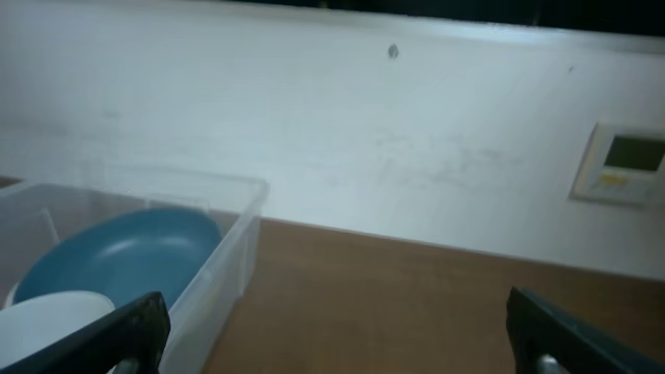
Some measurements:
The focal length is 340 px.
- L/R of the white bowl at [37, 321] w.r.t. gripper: left
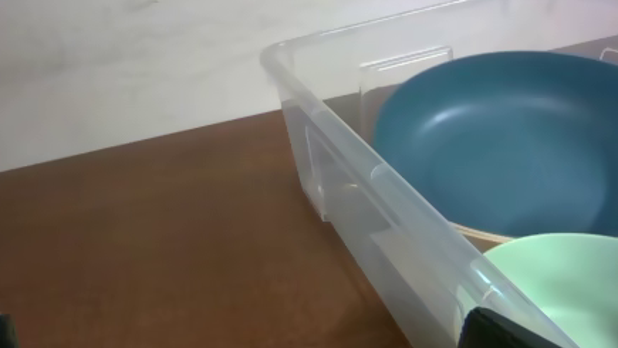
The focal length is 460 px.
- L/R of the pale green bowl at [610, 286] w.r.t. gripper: right
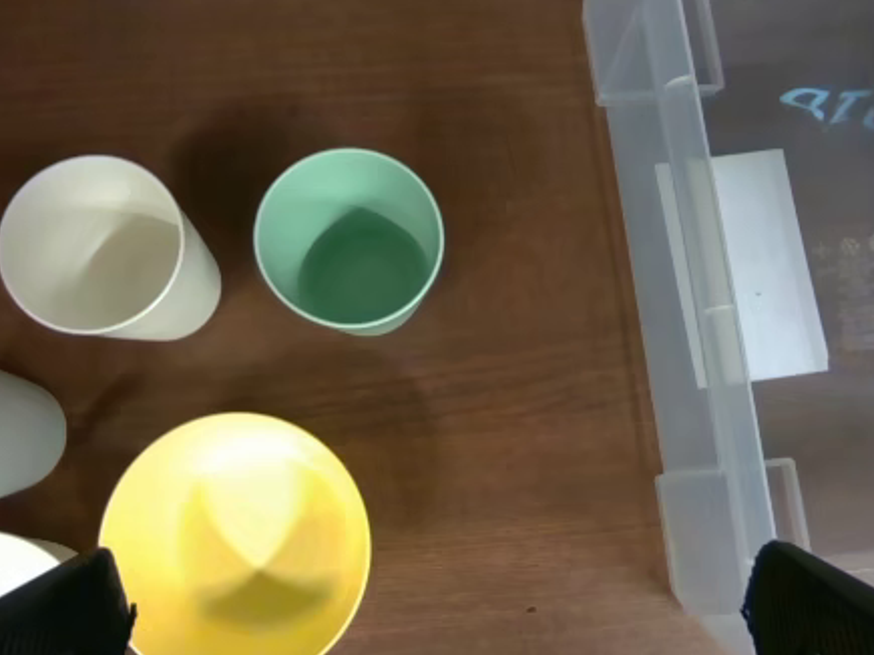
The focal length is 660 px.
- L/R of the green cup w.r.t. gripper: left
